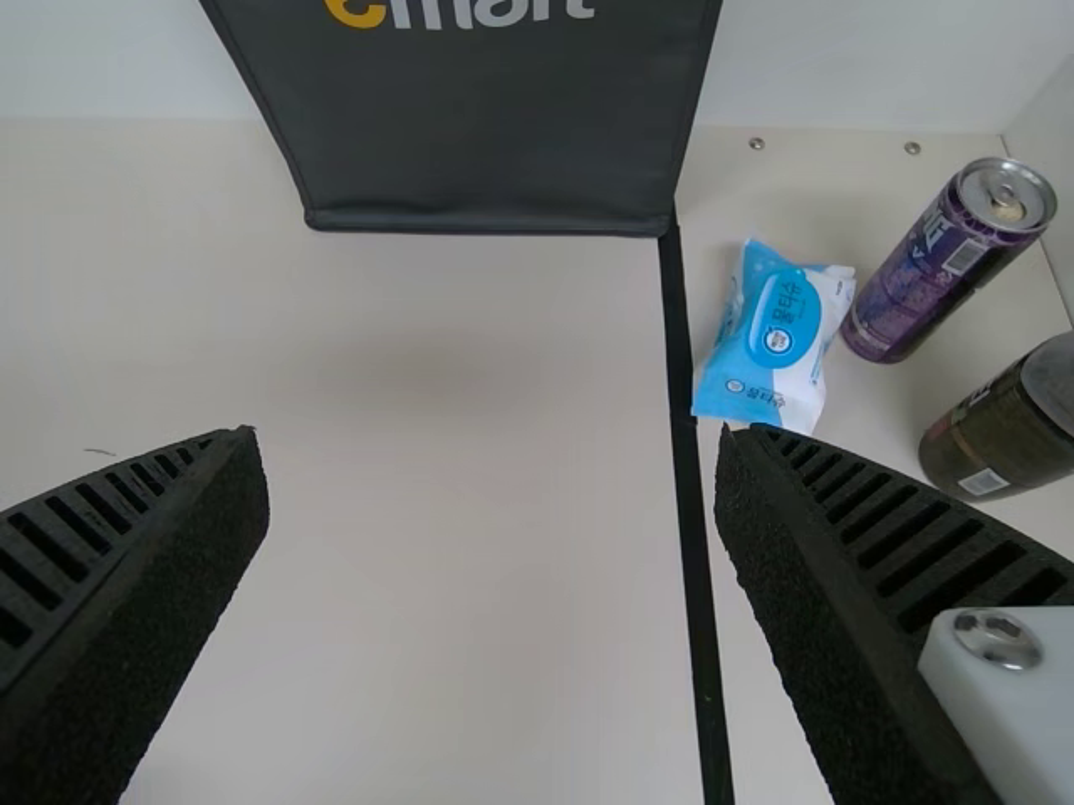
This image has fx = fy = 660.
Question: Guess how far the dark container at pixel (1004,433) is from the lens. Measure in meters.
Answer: That's 0.382 meters.

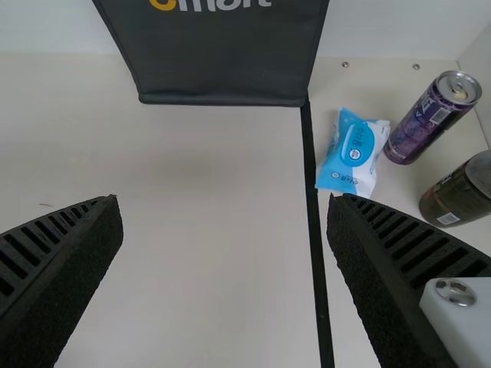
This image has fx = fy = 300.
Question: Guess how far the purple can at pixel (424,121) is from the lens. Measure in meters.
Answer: That's 0.415 meters.

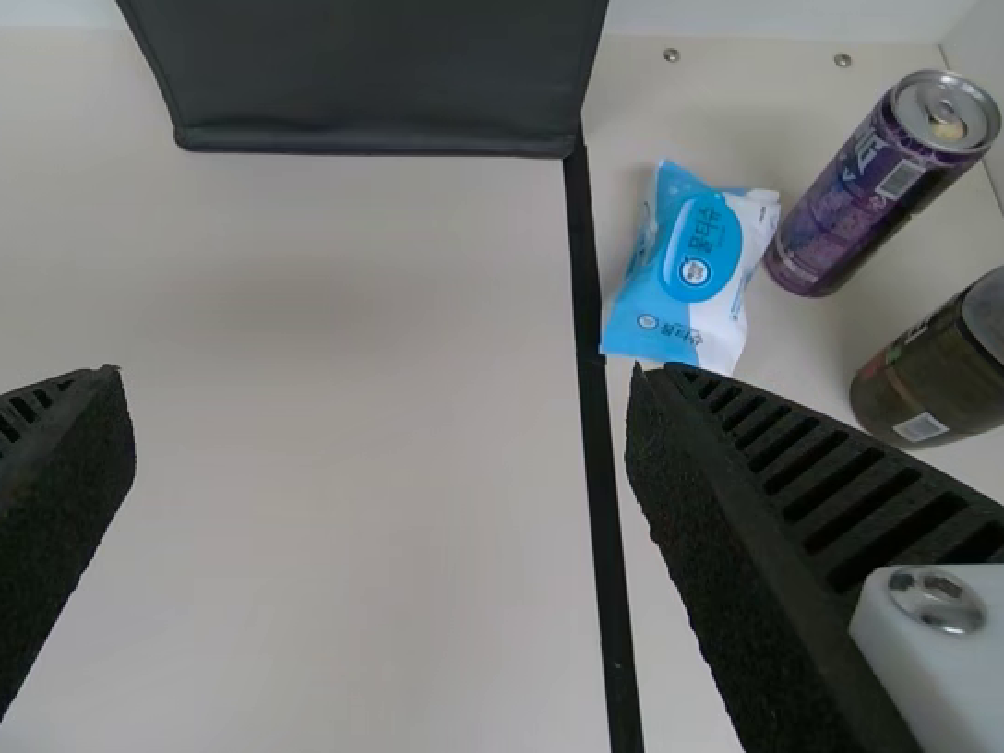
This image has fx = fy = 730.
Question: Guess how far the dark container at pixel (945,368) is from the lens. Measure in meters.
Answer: That's 0.379 meters.

